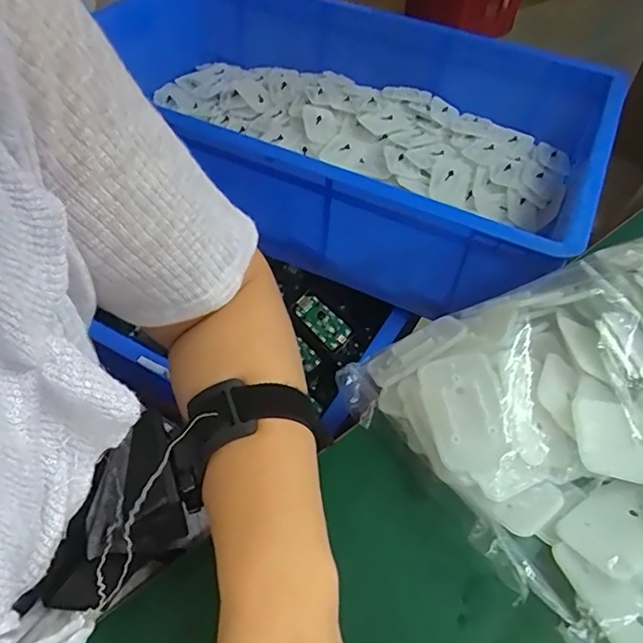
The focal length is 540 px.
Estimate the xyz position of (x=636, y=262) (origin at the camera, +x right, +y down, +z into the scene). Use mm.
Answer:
(205, -39, 352)

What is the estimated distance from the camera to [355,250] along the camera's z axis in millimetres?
546

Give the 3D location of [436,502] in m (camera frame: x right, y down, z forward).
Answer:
(0.064, 0.101, 0.301)

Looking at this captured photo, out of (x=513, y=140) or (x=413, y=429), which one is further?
(x=513, y=140)

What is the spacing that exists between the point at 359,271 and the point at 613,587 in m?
0.363

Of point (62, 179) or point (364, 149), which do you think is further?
point (364, 149)

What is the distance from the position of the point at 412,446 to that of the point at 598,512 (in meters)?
0.106

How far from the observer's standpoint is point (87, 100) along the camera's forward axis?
20.2cm

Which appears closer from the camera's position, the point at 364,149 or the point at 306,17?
the point at 364,149

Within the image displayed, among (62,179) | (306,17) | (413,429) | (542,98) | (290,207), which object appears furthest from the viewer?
(306,17)

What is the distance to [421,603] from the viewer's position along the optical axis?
28.4 centimetres

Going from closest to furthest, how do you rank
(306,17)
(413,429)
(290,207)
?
(413,429) < (290,207) < (306,17)

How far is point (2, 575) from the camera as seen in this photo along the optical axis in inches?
6.53

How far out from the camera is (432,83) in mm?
709

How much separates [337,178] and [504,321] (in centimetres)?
22.4

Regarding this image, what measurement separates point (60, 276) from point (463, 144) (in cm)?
55.7

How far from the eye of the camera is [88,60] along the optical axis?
20.5 centimetres

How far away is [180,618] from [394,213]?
0.358m

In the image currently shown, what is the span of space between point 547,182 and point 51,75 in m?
0.569

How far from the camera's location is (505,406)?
299 mm

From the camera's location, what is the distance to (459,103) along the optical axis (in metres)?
0.703

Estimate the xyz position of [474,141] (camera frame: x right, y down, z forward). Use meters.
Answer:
(0.183, -0.215, 0.647)

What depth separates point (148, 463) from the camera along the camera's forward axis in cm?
29.4
